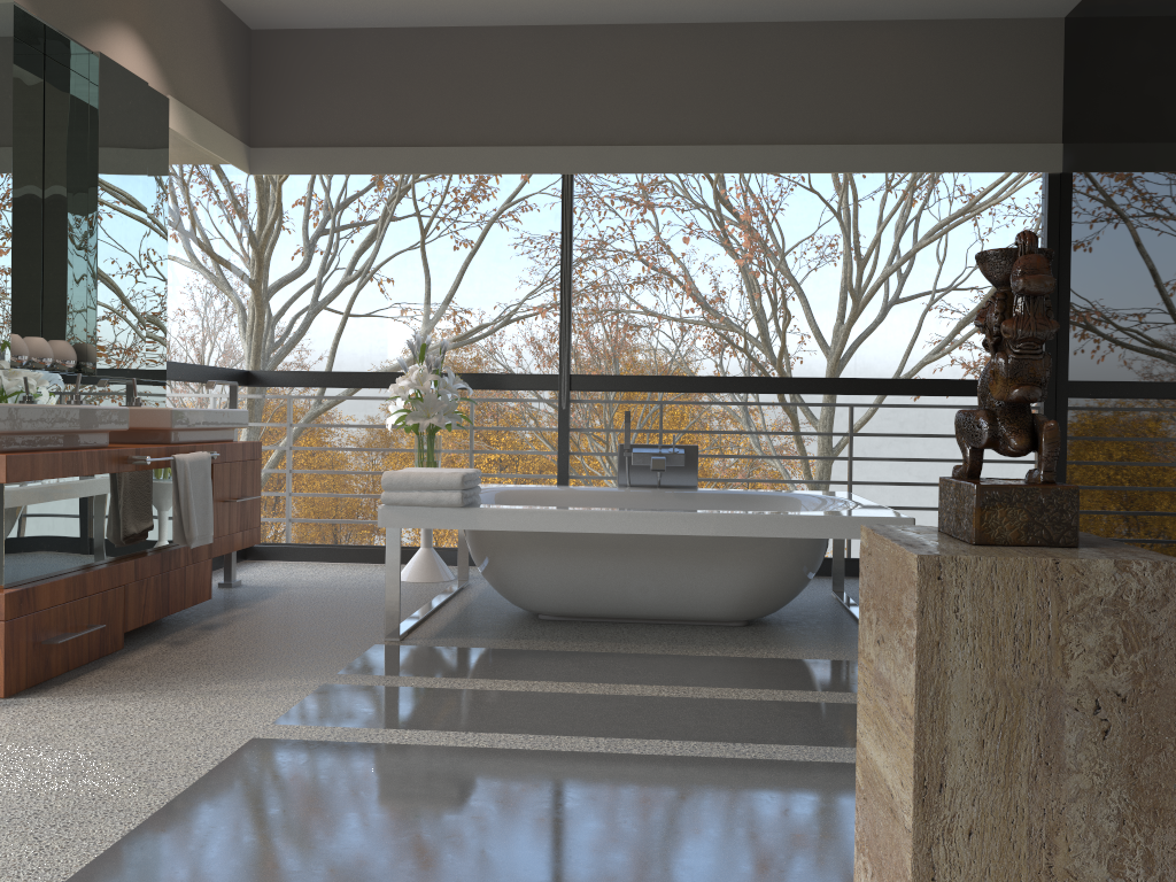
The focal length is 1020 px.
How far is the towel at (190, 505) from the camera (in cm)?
393.0
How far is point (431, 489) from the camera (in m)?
3.83
